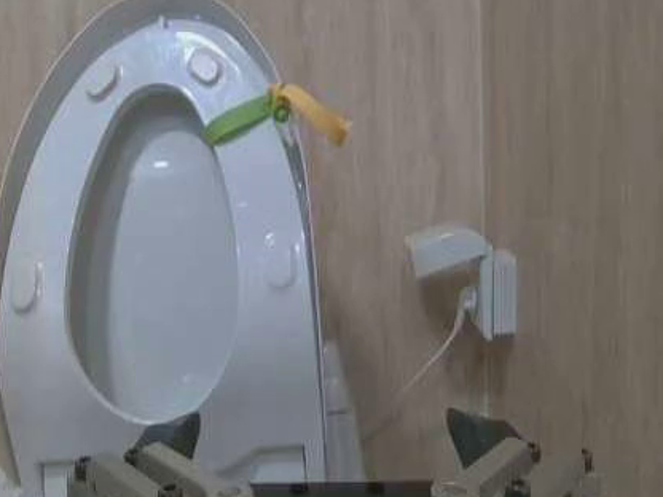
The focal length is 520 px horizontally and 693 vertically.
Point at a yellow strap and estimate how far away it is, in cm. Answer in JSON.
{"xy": [335, 126], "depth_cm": 58.0}
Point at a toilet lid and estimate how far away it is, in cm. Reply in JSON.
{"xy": [153, 292], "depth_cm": 64.8}
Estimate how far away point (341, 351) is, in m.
0.919
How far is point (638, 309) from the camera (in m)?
0.482
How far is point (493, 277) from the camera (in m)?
0.788
